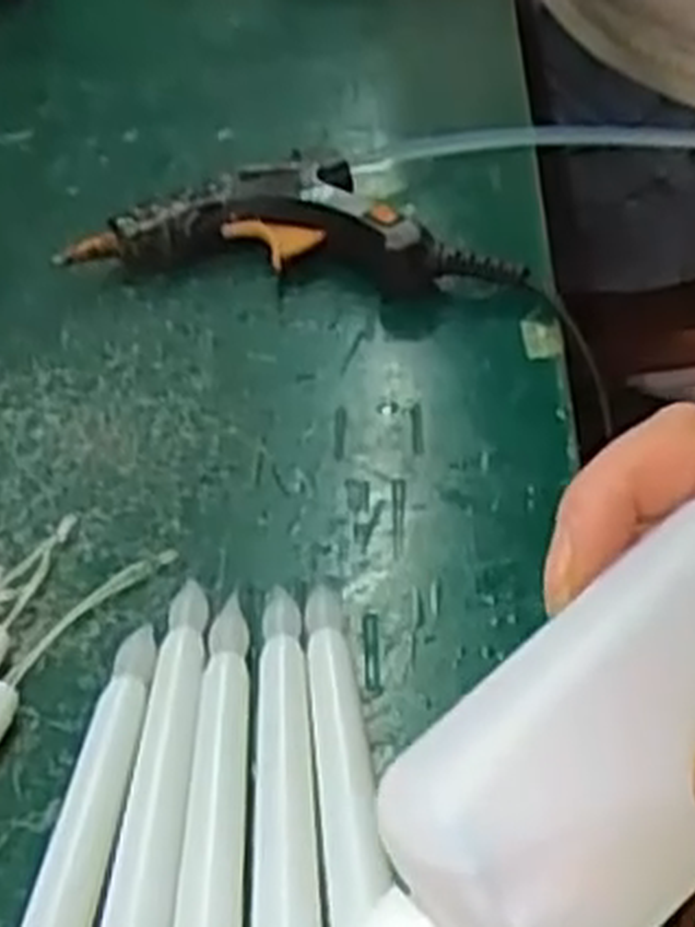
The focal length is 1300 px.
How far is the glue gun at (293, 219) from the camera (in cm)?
51.5
